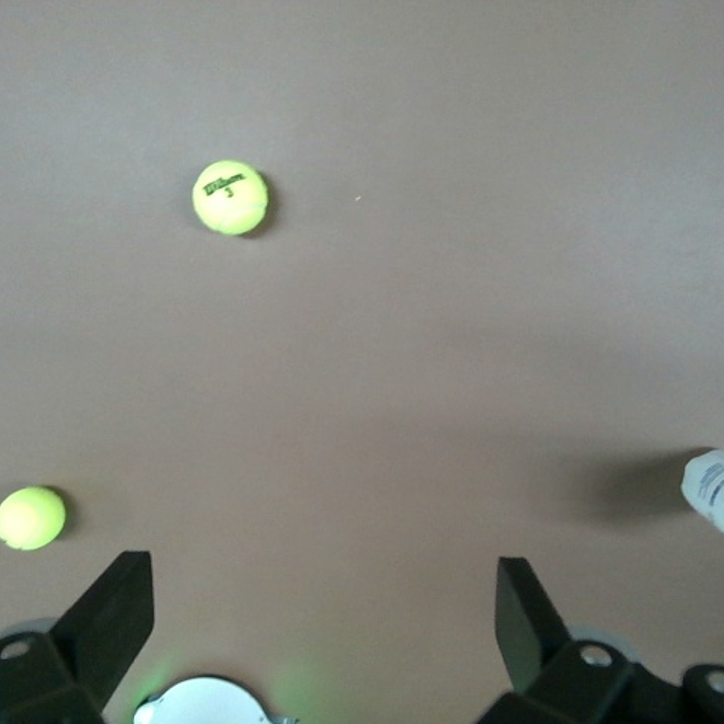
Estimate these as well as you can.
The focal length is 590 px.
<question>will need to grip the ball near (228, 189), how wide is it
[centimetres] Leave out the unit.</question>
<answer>6.8</answer>
